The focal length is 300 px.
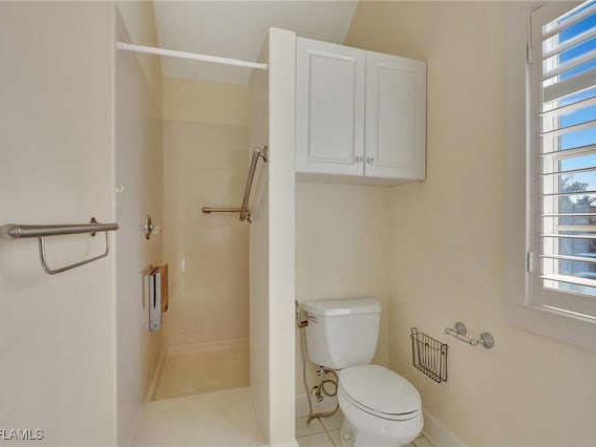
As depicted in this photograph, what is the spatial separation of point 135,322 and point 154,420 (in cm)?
53

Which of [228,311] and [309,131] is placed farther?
[228,311]

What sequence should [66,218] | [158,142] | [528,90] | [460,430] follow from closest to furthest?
1. [66,218]
2. [528,90]
3. [460,430]
4. [158,142]

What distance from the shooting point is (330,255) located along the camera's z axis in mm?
1892

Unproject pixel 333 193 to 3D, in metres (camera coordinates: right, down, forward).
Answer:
(0.23, -0.19, 1.91)

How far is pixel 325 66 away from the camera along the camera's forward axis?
153 cm

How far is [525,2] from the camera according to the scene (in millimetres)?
1140

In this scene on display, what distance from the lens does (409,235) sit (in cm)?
180

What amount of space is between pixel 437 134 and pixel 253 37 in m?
1.58

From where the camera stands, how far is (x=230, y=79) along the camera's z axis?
2659 mm

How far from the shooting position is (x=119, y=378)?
127 centimetres

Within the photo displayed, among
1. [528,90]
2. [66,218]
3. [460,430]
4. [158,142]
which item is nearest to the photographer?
[66,218]

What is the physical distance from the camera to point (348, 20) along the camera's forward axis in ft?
7.40

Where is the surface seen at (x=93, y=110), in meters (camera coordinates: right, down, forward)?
(-0.73, -0.41, 1.10)

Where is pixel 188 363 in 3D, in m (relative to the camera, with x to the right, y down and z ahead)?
(-0.87, 1.11, 2.42)

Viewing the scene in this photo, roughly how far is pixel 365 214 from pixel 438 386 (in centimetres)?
105

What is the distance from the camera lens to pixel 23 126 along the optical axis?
2.45 feet

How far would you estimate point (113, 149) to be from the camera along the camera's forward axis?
1.20 metres

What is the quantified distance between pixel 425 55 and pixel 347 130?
0.67 m

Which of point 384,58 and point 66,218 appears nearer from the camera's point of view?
point 66,218

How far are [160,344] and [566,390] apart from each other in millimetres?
2447

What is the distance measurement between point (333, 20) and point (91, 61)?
1779 millimetres

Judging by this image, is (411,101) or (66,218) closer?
(66,218)
